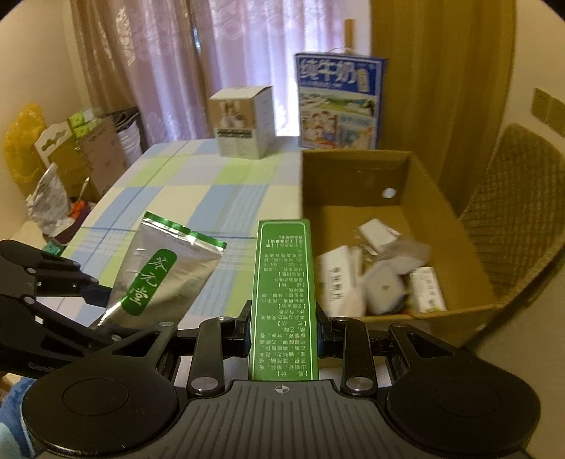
Input: camera-to-open cardboard box at (456, 226) minus camera-to-green box at (283, 300)?
Output: 18.6 cm more distance.
Input: How much is the distance from the open cardboard box at (456, 226) to the checked tablecloth at (198, 184)?
Output: Roughly 58.0 cm in a straight line.
Input: Report the point-to-point distance between the green box at (283, 300) and the silver foil pouch at (162, 275).
Output: Roughly 12.1 cm in a straight line.
Input: What is the direct line distance between the spot at pixel (334, 136) and the spot at pixel (131, 57)?
Output: Straight line: 160.7 cm.
Input: Who is nearer to the camera, the spot at pixel (416, 260) or the silver foil pouch at (162, 275)?
Output: I'd say the silver foil pouch at (162, 275).
Input: Depth reading at the checked tablecloth at (198, 184)?
Output: It's roughly 64.5 cm from the lens.
Input: Work out how far the spot at pixel (178, 186) is from the spot at pixel (310, 95).
Output: ~42.0 cm
Input: Work out which of the spot at pixel (178, 186) and the spot at pixel (131, 57) is closer to the camera.
Output: The spot at pixel (178, 186) sits closer.
